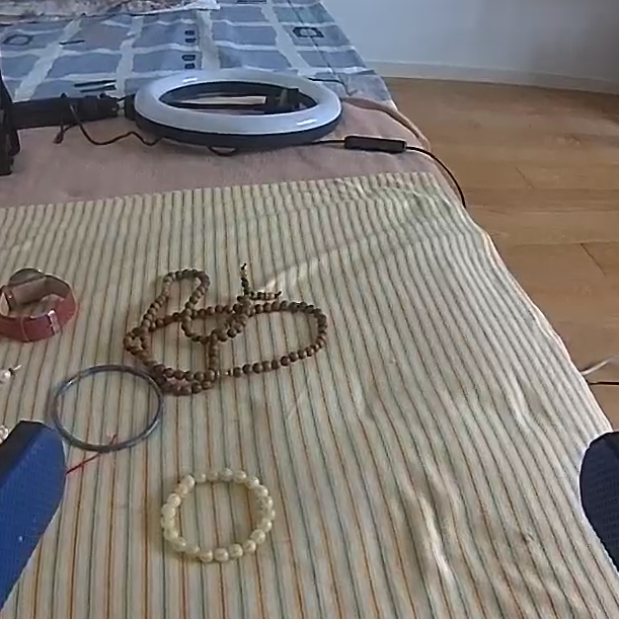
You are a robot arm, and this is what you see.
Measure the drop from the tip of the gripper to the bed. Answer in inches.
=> 7.6 inches
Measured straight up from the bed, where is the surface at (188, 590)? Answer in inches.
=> 0.0 inches
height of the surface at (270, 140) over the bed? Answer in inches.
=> 0.8 inches
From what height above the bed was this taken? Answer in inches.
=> 11.6 inches
